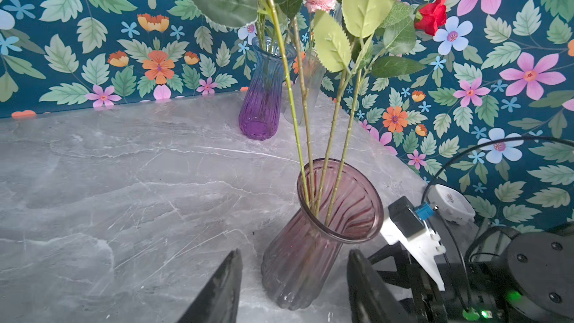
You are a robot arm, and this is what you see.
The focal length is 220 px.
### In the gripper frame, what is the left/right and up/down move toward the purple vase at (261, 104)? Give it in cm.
Left by 8.0 centimeters; down by 7.3 centimeters

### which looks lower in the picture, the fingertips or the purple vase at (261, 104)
The fingertips

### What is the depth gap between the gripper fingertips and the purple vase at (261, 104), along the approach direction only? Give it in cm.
43.5 centimeters

